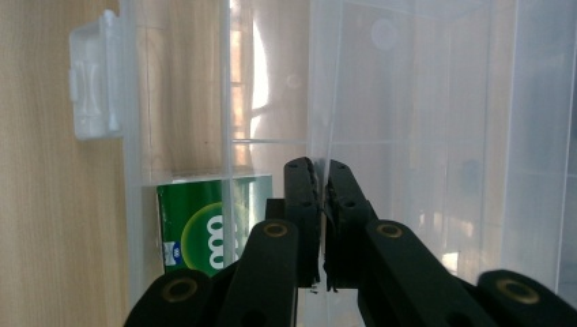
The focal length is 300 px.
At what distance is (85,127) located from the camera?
176 mm

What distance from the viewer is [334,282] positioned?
0.271 feet

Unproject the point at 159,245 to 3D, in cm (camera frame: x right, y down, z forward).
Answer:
(-7.9, 5.0, 18.2)

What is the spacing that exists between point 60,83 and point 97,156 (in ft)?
0.19

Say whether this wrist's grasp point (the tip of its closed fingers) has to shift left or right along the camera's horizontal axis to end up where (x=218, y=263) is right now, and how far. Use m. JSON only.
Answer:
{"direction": "left", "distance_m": 0.052}

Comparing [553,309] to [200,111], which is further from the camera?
[200,111]

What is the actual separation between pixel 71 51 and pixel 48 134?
7.6 centimetres

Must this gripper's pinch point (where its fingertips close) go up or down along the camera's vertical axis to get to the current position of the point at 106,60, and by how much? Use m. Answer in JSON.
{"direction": "up", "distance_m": 0.061}

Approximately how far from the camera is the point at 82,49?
0.17 m

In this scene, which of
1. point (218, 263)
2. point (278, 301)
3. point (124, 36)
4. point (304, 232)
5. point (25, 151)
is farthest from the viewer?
point (25, 151)

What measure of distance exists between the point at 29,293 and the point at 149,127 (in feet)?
0.49

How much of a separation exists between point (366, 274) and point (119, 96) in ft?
0.47

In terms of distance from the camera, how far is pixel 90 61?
0.17m

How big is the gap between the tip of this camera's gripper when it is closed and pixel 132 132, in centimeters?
10.1

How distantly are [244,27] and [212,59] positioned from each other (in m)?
0.04

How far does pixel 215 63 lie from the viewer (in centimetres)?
25.8

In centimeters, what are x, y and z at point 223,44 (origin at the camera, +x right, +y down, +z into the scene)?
(-5.4, -10.2, 25.1)

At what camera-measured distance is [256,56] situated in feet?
0.81

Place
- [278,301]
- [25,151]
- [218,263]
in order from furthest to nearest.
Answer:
1. [25,151]
2. [218,263]
3. [278,301]

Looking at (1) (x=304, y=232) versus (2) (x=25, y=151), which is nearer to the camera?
(1) (x=304, y=232)

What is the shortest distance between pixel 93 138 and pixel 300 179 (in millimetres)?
144

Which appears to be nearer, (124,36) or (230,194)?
(124,36)

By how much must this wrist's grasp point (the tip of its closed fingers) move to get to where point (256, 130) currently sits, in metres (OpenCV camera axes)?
(-0.035, -0.037, 0.138)

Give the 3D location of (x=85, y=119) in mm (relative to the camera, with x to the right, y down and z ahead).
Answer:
(-122, -27, 176)

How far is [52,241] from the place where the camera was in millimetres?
222

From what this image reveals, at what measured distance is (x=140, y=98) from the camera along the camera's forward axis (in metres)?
0.24

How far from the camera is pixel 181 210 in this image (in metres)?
0.17
